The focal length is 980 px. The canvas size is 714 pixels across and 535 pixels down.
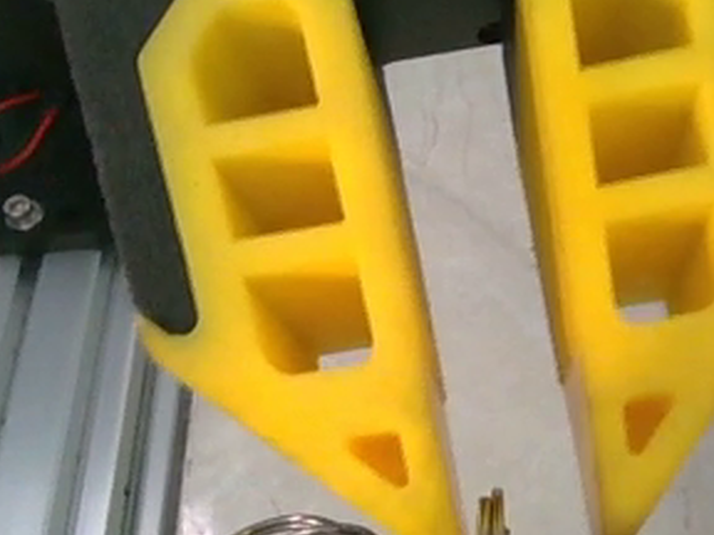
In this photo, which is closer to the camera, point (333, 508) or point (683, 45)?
point (683, 45)

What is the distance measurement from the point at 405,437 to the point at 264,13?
0.042m

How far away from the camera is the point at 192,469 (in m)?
0.312

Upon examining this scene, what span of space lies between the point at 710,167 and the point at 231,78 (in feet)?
0.151

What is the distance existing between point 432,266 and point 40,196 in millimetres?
147

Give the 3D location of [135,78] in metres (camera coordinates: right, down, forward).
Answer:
(-0.020, -0.017, 0.093)

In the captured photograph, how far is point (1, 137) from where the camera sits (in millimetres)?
395

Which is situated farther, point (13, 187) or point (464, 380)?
point (13, 187)

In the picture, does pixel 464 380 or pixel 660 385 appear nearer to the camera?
pixel 660 385

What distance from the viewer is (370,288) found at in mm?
92

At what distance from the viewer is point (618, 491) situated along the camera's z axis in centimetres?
9.1

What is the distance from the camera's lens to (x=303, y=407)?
0.093 meters

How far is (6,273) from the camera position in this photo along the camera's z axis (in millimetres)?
370

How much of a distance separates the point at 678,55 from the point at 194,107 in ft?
0.146

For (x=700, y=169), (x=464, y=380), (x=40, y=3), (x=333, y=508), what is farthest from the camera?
(x=40, y=3)

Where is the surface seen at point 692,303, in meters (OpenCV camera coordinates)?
(0.034, 0.004, 0.095)

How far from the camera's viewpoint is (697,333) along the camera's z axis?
0.089m

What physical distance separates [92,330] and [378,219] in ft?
0.914

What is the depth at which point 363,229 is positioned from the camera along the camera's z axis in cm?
9.2

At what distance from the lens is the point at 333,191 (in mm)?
96

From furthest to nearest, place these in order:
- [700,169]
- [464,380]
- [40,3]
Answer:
[40,3], [464,380], [700,169]

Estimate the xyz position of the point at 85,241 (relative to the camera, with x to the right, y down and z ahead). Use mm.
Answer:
(-97, -9, 367)
